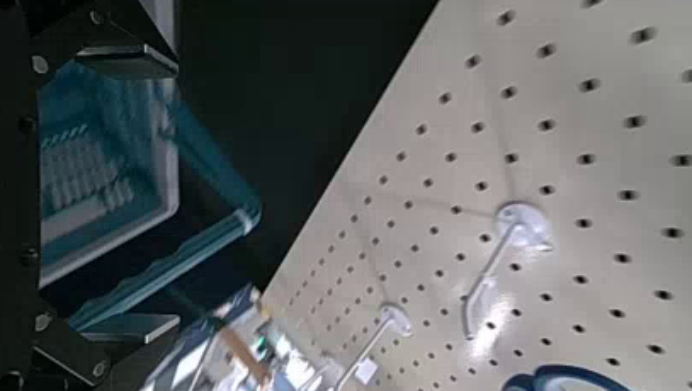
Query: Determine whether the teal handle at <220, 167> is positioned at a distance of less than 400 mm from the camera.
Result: yes
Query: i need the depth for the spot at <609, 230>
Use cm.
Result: approx. 21.2 cm
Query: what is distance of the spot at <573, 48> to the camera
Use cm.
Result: approx. 18.9 cm
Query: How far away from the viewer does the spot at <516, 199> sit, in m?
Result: approx. 0.240 m
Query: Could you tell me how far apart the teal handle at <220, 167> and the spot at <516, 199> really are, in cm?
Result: approx. 20.7 cm
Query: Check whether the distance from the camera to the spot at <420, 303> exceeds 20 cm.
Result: yes
